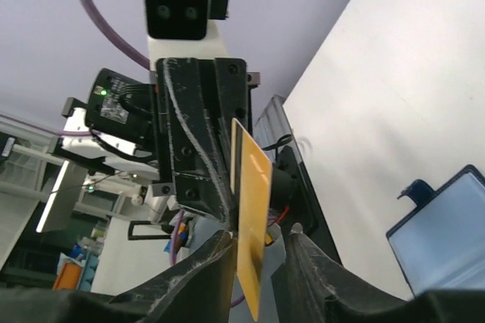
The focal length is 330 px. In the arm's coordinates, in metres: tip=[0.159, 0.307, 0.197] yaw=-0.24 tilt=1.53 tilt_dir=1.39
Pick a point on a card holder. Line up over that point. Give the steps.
Card holder: at (463, 239)
Going straight down, the gripper lands at: (259, 236)
Offset right in the picture ≈ 0.000 m
Offset up in the picture ≈ 0.050 m
Picture right, in the arm's axes = (cos(yaw), sin(yaw)) = (cos(-0.24), sin(-0.24)) = (0.971, -0.238)
Picture up, in the arm's axes = (-sin(yaw), cos(yaw)) = (0.238, 0.971)
Move = offset right · picture right + offset up · picture up = 0.000 · (0.971, -0.238) + 0.050 · (0.238, 0.971) = (0.012, 0.049) m
New position = tip + move = (0.159, 0.307) + (0.012, 0.049) = (0.171, 0.356) m
Distance to move = √(0.012² + 0.049²) = 0.050 m
Lined up before the move (within 0.02 m)? 0.050 ≥ 0.02, so no
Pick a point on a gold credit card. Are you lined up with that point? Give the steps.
Gold credit card: at (255, 164)
Going straight down, the gripper lands at: (259, 236)
Offset right in the picture ≈ 0.026 m
Offset up in the picture ≈ 0.015 m
Picture right, in the arm's axes = (cos(yaw), sin(yaw)) = (cos(-0.24), sin(-0.24)) = (0.971, -0.238)
Picture up, in the arm's axes = (-sin(yaw), cos(yaw)) = (0.238, 0.971)
Move = offset right · picture right + offset up · picture up = 0.026 · (0.971, -0.238) + 0.015 · (0.238, 0.971) = (0.029, 0.008) m
New position = tip + move = (0.159, 0.307) + (0.029, 0.008) = (0.188, 0.315) m
Distance to move = √(0.029² + 0.008²) = 0.030 m
Lined up (within 0.02 m)? 0.030 ≥ 0.02, so no
